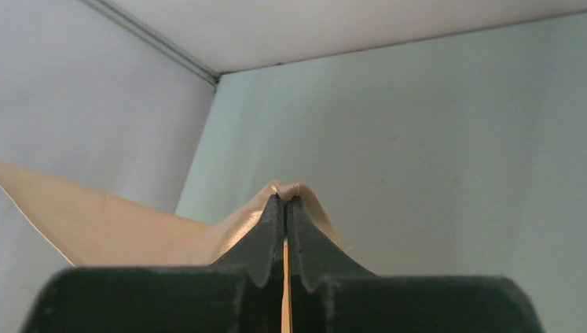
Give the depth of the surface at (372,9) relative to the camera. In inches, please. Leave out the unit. 21.0
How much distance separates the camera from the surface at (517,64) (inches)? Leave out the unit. 18.0
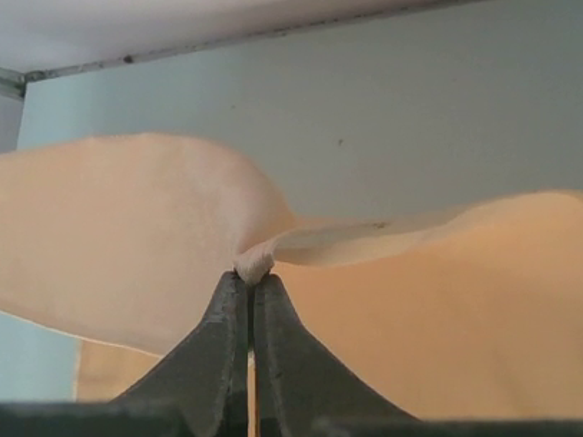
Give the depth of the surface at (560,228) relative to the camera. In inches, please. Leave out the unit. 13.3
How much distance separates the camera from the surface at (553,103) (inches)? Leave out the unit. 13.8
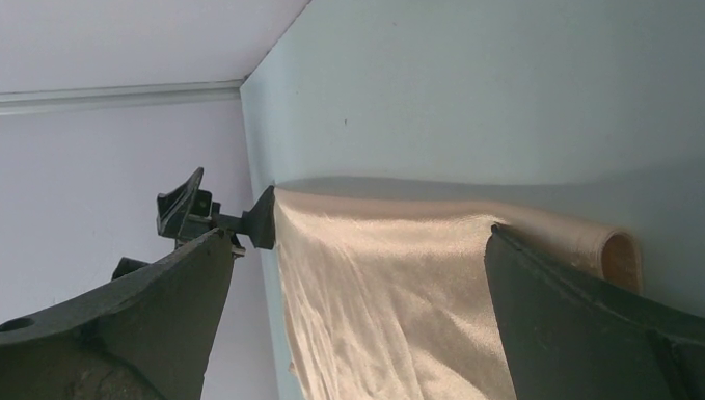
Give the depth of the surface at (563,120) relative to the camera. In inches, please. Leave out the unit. 4.5
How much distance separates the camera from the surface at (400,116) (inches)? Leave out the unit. 8.0
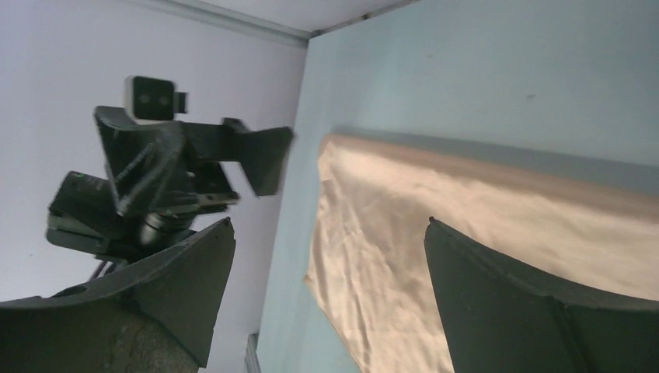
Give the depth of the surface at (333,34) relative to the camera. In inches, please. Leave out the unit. 20.7
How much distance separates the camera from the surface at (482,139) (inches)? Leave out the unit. 9.6
